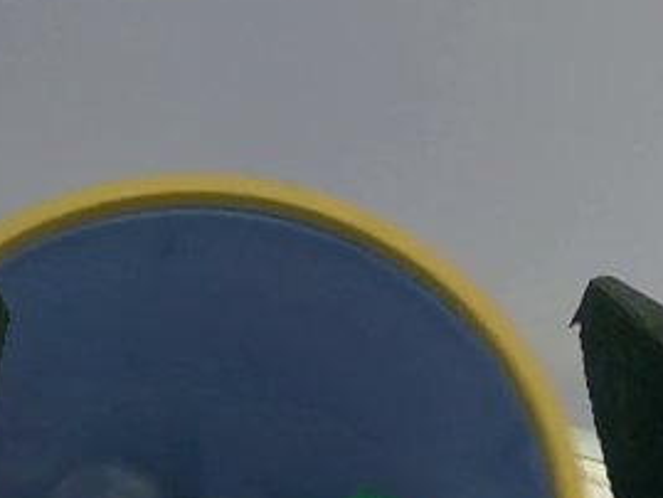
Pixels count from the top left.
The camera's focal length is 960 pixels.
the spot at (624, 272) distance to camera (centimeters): 57.3
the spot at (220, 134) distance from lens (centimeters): 55.3
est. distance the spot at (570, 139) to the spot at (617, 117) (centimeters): 2.8
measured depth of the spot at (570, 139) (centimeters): 50.9
